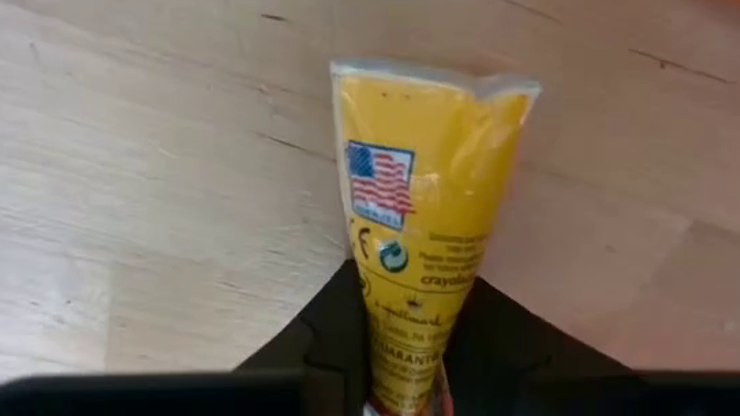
**Question:** What's the distance from my viewpoint to the point at <36, 115>?
(A) 3 inches
(B) 2 inches
**Answer:** A

**Question:** Need depth of the small yellow crayon packet near <428, 194> from the camera. Roughly is fine.
**Answer:** 3 inches

**Question:** Need the farther of the point at <509, 250> and the point at <350, 134> from the camera.
(A) the point at <350, 134>
(B) the point at <509, 250>
**Answer:** B

**Question:** is the point at <71, 147> closer than 7 inches to the camera
(A) No
(B) Yes
**Answer:** B

**Question:** Please tell me the depth of the point at <406, 12> as seen from the camera.
(A) 4 inches
(B) 3 inches
**Answer:** B

**Question:** How far are the point at <350, 134> and the point at <509, 250> from each other?
(A) 8 inches
(B) 17 inches
(C) 4 inches
(D) 2 inches
**Answer:** D

**Question:** Quick sanity check: the point at <79, 145> more than 8 inches out from the camera?
(A) Yes
(B) No
**Answer:** B

**Question:** how far away is the point at <73, 161> from the camera in this shot
(A) 4 inches
(B) 2 inches
**Answer:** A

